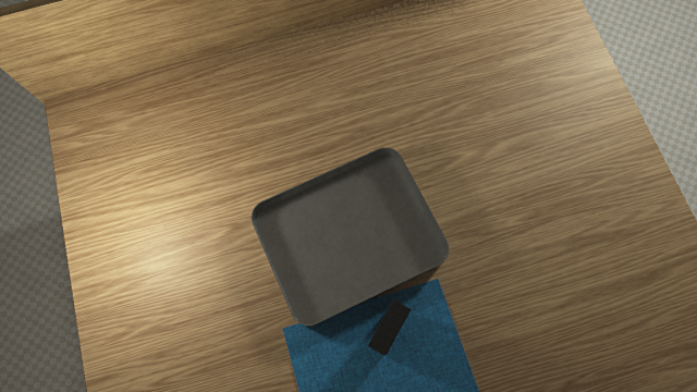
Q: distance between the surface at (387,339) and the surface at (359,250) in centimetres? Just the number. 23.5
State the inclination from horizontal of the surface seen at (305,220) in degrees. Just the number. 0
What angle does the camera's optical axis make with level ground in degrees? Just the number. 72
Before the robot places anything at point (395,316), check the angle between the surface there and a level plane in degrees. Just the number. 0
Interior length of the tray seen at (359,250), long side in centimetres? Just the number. 33.7
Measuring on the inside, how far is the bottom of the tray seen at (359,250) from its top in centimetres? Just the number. 4.1
